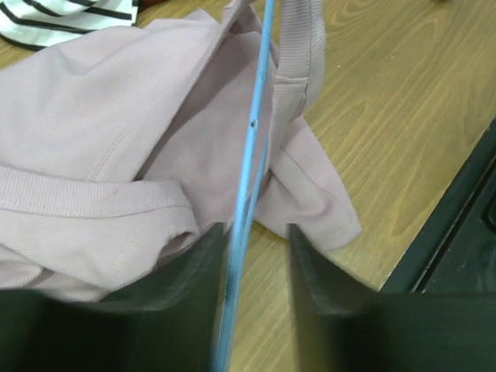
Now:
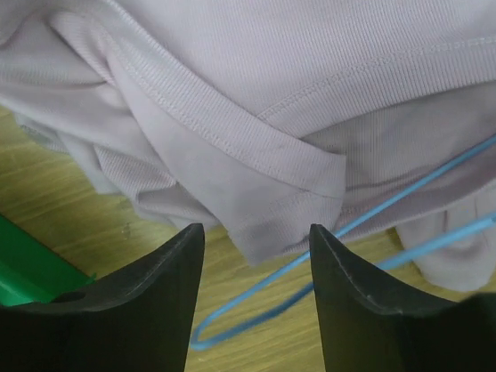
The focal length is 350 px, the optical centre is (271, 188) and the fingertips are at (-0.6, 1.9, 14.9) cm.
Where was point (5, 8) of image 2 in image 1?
out of view
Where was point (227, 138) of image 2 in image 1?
[67, 205]
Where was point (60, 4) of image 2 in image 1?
out of view
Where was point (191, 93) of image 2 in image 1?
[19, 184]
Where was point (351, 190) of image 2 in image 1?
[202, 206]
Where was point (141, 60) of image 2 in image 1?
out of view
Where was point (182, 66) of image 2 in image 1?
[2, 167]
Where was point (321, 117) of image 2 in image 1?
[135, 158]
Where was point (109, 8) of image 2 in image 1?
out of view
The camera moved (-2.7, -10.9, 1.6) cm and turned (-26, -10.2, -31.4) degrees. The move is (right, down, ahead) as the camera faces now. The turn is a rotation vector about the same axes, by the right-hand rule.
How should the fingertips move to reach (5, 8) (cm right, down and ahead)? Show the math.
In image 1: out of view, so can't triangulate
Depth by eye: about 13.5 cm
Right of the camera: about -10.4 cm
Down from the camera: about -7.0 cm
From the fingertips = (right, down, depth) - fingertips = (-10.4, -7.0, 13.5) - (-0.6, 1.9, 14.9) = (-9.8, -8.9, -1.4) cm
Between the fingers? no
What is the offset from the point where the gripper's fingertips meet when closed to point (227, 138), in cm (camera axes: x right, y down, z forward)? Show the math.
In image 1: (67, 205)
Lens distortion: small
With the camera's turn undone = (67, 205) rotated by (26, 10.2, 31.4) degrees = (184, -54)
Shift in y = -54 - 138 = -192 px
Pixels from centre = -54 - 188 = -242 px
Depth = (focal length * move down - pixels from centre * move ahead) / shift = (350 * (-10.9) - (-242) * 1.6) / (-192) = (-3815 - (-387.2)) / (-192) = -3427.8 / (-192) = 17.9 cm
Right of the camera = (x - centre x) * depth / focal length = (227 - 271) * 17.9 / 350 = -2.3 cm
Down from the camera = (y - centre y) * depth / focal length = (138 - 188) * 17.9 / 350 = -2.6 cm
From the fingertips = (right, down, depth) - fingertips = (-2.3, -2.6, 17.9) - (-0.6, 1.9, 14.9) = (-1.7, -4.5, 3.0) cm
Between the fingers? no
